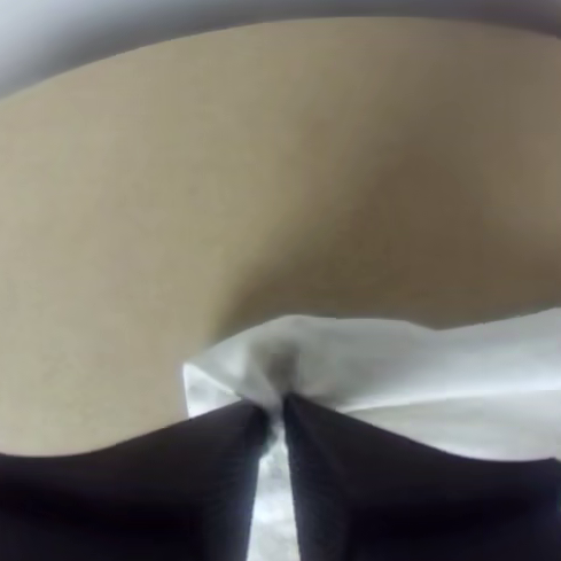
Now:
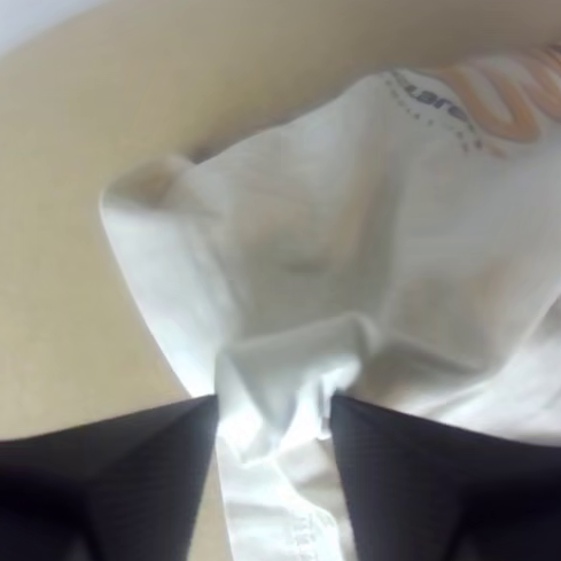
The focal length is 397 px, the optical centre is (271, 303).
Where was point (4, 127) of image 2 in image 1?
[37, 401]
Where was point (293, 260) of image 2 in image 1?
out of view
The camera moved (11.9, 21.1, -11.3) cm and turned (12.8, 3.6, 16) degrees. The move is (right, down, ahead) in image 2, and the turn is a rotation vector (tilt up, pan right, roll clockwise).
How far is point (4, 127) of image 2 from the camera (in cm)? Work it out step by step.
Match in image 1: (37, 401)
Lens distortion: too large to triangulate
Depth by eye ≈ 21.8 cm
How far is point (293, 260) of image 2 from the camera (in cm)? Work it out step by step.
Match in image 1: out of view, so can't triangulate
Depth by eye ≈ 14.8 cm
